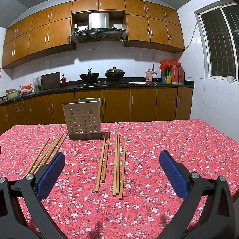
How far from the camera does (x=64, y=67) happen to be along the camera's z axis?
1745 mm

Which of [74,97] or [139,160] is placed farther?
[74,97]

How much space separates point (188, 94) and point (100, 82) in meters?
1.473

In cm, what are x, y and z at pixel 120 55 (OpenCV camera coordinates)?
(2.3, -116.4, 182.7)

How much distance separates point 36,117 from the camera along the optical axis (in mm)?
1408

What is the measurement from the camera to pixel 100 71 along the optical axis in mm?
1876

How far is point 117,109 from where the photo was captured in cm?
157.0

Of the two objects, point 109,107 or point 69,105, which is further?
point 109,107

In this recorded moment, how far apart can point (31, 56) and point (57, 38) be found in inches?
25.29

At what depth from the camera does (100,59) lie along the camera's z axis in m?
1.807

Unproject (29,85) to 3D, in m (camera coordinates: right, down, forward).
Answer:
(-1.791, -0.688, 1.652)

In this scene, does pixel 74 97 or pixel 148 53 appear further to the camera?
pixel 148 53

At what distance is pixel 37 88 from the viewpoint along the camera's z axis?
1.678 metres

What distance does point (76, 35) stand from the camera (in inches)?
49.04

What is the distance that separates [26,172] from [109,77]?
1652 millimetres

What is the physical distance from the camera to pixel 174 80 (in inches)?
68.54

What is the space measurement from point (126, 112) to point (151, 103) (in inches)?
15.54

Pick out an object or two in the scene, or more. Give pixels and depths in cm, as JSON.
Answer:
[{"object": "pale perforated utensil holder", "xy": [84, 119], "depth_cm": 38.2}]
